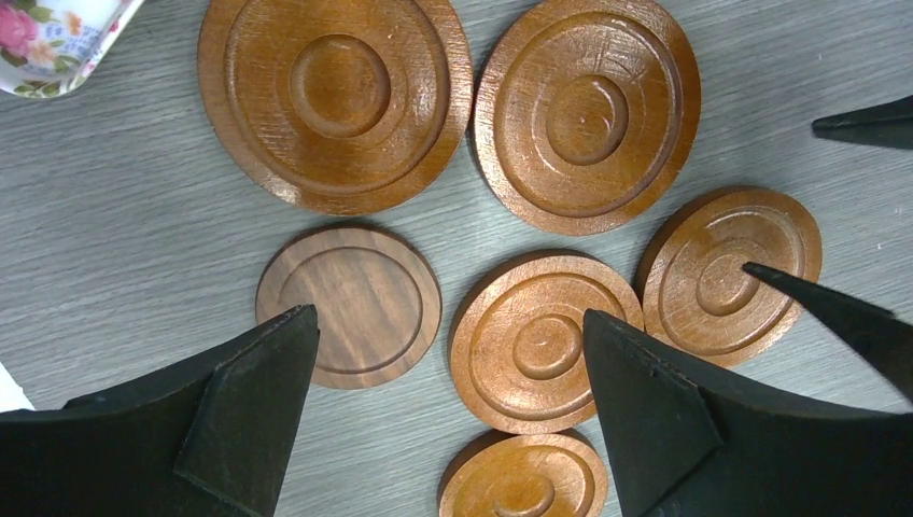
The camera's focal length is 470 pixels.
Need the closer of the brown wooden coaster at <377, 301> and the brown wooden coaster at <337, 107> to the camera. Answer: the brown wooden coaster at <337, 107>
